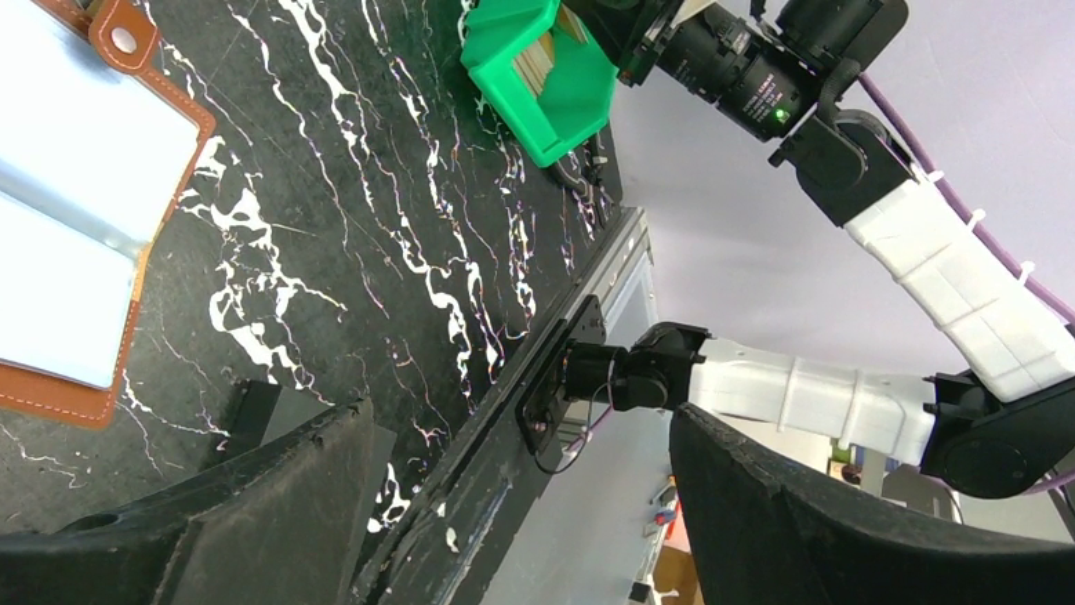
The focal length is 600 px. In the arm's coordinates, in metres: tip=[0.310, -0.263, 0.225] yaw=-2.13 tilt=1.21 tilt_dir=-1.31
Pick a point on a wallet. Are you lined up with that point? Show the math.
Wallet: pixel (61, 394)
Going straight down, the gripper lands at: (127, 353)
Offset right in the image ~ -0.026 m
Offset up in the image ~ -0.011 m
Image right, in the arm's axes = (cos(yaw), sin(yaw)) = (cos(-2.13), sin(-2.13)) = (-0.531, -0.848)
Image up, in the arm's axes = (-sin(yaw), cos(yaw)) = (0.848, -0.531)
Move = offset right * image right + offset up * image up = -0.026 * (-0.531, -0.848) + (-0.011) * (0.848, -0.531) = (0.004, 0.028) m
New position = tip + move = (0.310, -0.263) + (0.004, 0.028) = (0.314, -0.235) m
Distance to move = sqrt(0.004**2 + 0.028**2) = 0.028 m
Lined up (within 0.02 m)? 0.028 >= 0.02, so no
